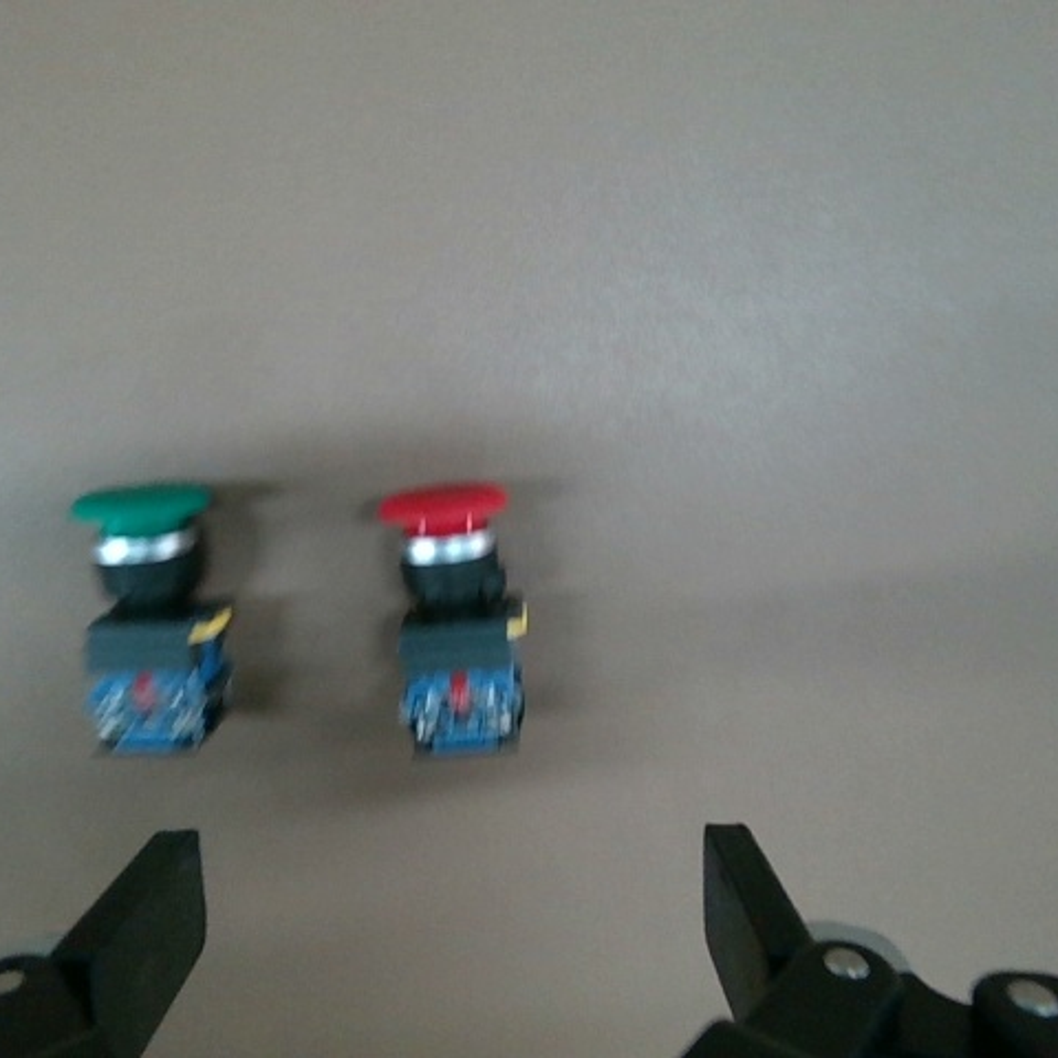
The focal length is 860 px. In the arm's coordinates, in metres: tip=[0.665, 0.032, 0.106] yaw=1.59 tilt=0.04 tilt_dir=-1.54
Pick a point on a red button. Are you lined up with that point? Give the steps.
Red button: at (455, 631)
Spot straight below the gripper: (481, 696)
Offset right in the image ~ -0.008 m
Offset up in the image ~ 0.020 m
Image right, in the arm's axes = (cos(yaw), sin(yaw)) = (cos(1.59), sin(1.59)) = (-0.019, 1.000)
Image up, in the arm's axes = (-sin(yaw), cos(yaw)) = (-1.000, -0.019)
Move = offset right * image right + offset up * image up = -0.008 * (-0.019, 1.000) + 0.020 * (-1.000, -0.019) = (-0.020, -0.008) m
Target = tip + move = (0.665, 0.032) + (-0.020, -0.008) = (0.645, 0.024) m
Length of the move = sqrt((-0.020)**2 + (-0.008)**2) = 0.022 m
Lined up (within 0.02 m)? 0.022 >= 0.02, so no
